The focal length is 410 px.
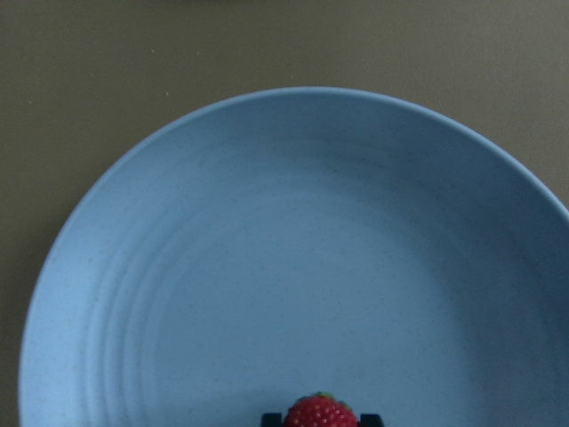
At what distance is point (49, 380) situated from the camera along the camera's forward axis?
16.9 cm

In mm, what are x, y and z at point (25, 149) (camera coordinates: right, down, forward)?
(-135, -33, 212)

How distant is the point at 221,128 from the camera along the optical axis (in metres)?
0.17

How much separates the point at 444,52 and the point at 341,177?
0.231 feet

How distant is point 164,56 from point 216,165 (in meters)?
0.07

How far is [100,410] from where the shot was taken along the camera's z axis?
174 millimetres

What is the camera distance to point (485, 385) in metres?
0.16

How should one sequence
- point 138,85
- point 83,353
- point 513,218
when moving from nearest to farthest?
point 513,218 < point 83,353 < point 138,85

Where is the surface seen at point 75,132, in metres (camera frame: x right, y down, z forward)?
(-0.106, -0.040, 0.208)

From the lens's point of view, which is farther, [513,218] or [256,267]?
[256,267]

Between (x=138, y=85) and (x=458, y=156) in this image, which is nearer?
(x=458, y=156)

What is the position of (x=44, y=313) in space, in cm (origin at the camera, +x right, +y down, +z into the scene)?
(-9.9, 4.1, 16.8)

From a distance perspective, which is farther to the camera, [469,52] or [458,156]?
[469,52]

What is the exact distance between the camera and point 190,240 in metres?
0.18

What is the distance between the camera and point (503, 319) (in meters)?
0.16

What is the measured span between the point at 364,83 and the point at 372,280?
8.7cm

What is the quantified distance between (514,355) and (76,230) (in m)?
0.18

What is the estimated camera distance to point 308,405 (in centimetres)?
14.1

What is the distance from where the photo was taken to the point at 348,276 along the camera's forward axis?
17.3cm

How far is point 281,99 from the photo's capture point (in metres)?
0.16

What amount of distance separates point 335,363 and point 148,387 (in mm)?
82

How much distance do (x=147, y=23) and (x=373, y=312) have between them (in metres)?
0.18

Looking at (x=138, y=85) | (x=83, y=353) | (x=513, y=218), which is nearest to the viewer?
(x=513, y=218)
